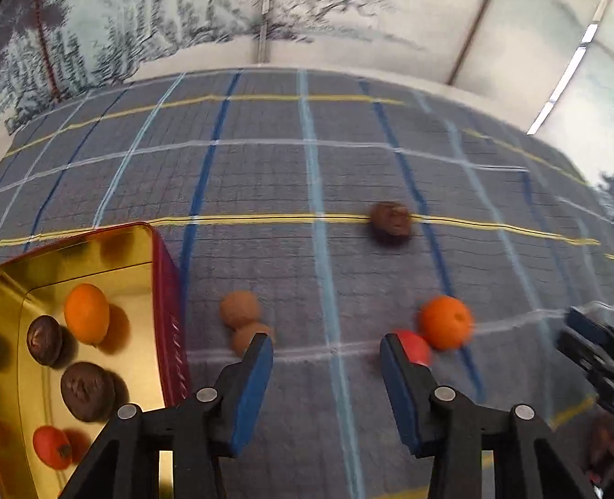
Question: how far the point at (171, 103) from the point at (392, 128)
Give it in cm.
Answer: Close to 30.7 cm.

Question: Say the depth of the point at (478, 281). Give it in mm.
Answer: Roughly 216 mm.

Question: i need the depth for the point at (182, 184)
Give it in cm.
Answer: The depth is 24.0 cm.

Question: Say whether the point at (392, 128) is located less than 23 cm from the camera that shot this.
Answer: No.

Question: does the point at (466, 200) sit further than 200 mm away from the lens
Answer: Yes.

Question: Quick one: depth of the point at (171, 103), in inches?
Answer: The point at (171, 103) sits about 12.8 in away.

